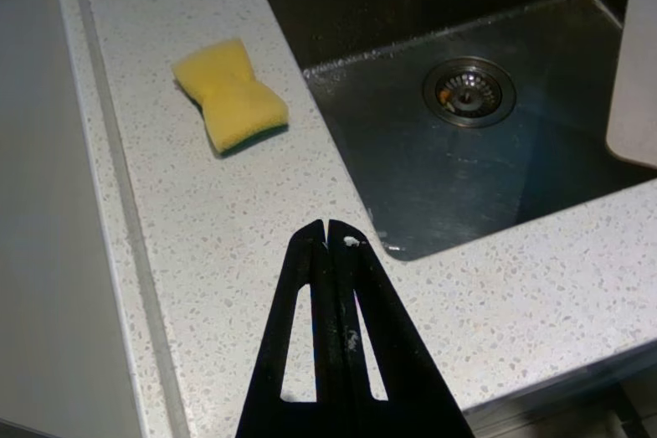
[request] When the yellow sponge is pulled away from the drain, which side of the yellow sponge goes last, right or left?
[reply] Right
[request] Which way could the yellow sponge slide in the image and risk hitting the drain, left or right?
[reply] Right
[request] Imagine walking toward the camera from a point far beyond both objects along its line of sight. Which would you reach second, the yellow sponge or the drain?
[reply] The yellow sponge
